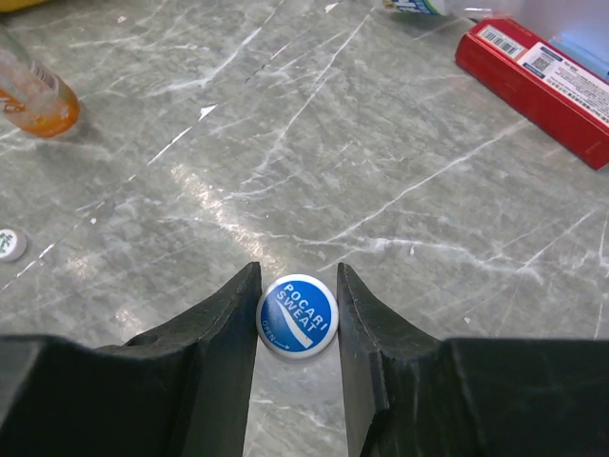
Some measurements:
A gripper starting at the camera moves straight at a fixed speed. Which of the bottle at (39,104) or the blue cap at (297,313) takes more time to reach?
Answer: the bottle
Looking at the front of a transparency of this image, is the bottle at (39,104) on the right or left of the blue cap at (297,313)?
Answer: left
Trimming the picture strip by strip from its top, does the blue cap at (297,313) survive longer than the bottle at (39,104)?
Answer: yes
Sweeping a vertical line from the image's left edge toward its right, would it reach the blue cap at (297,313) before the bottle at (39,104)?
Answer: no
